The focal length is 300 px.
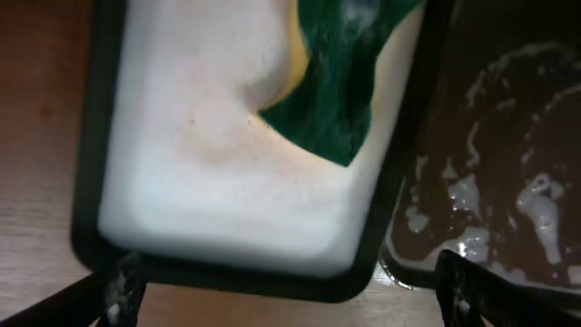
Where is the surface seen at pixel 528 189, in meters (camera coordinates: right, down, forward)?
(0.203, 0.021, 0.248)

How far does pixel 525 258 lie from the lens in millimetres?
263

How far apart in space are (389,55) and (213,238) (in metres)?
0.17

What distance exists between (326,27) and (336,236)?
141 mm

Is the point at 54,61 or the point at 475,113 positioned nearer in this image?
the point at 54,61

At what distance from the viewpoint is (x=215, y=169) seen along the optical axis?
7.73 inches

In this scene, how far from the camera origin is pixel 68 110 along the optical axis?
191 millimetres

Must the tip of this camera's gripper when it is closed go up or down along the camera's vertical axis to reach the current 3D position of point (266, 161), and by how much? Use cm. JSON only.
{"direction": "up", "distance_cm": 3.6}

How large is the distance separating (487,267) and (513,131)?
12.1 cm

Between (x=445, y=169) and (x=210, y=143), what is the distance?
0.594 ft

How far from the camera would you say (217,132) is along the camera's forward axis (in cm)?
19.2

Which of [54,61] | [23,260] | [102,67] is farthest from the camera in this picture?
[23,260]

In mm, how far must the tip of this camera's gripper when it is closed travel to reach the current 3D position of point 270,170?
111

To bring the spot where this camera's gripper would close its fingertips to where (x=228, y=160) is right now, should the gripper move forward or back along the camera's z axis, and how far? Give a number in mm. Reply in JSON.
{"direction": "forward", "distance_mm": 101}

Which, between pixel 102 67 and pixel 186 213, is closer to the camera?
pixel 102 67

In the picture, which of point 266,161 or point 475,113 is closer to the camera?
point 266,161

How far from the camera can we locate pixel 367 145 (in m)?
0.21

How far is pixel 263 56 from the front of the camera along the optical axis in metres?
0.19

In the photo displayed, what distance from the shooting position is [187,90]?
0.606 feet

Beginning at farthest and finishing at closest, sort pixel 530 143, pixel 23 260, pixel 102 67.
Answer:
1. pixel 530 143
2. pixel 23 260
3. pixel 102 67

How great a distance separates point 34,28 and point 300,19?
164 millimetres

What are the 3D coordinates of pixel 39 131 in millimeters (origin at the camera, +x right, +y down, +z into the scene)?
(-165, -22, 191)

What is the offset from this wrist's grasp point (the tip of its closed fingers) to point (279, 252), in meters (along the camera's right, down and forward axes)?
(-0.008, 0.030, 0.118)

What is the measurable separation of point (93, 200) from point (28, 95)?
0.264ft

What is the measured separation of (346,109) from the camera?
18.5 cm

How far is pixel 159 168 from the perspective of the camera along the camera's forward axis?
190 millimetres

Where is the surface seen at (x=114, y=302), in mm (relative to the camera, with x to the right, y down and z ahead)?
(-48, 38, 80)
